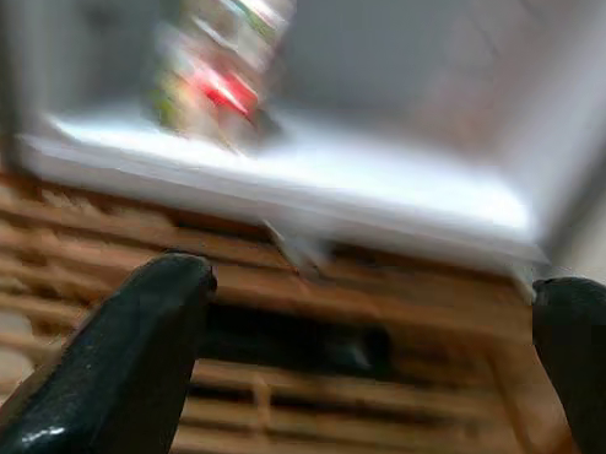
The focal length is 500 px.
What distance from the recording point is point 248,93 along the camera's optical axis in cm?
36.8

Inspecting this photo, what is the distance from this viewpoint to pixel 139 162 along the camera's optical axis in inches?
14.03

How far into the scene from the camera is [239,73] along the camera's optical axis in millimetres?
363

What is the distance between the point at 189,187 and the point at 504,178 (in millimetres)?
278

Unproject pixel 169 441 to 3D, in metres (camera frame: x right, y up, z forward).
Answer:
(-0.022, -0.036, 0.083)

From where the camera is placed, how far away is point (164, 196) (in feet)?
1.211

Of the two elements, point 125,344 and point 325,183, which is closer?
point 125,344

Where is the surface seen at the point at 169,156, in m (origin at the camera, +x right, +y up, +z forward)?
(-0.093, 0.049, 0.354)

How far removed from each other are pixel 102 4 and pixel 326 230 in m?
0.227

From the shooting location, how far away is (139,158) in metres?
0.355

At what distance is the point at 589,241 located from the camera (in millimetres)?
343

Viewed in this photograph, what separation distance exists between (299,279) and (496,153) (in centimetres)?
24.3

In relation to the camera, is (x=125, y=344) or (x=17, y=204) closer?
(x=125, y=344)

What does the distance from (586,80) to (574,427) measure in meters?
0.370

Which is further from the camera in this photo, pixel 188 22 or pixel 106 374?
pixel 188 22

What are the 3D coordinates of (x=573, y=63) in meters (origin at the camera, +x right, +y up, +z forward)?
(0.222, 0.134, 0.394)

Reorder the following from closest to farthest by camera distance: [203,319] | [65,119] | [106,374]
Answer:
1. [106,374]
2. [203,319]
3. [65,119]

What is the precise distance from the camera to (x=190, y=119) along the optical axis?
14.57 inches

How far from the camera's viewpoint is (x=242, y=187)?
1.201 ft

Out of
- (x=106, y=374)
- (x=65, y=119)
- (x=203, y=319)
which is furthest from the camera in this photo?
(x=65, y=119)

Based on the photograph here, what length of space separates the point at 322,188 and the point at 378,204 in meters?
0.045

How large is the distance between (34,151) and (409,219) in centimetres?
27.1

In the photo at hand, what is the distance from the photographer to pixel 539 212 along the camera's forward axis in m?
0.396
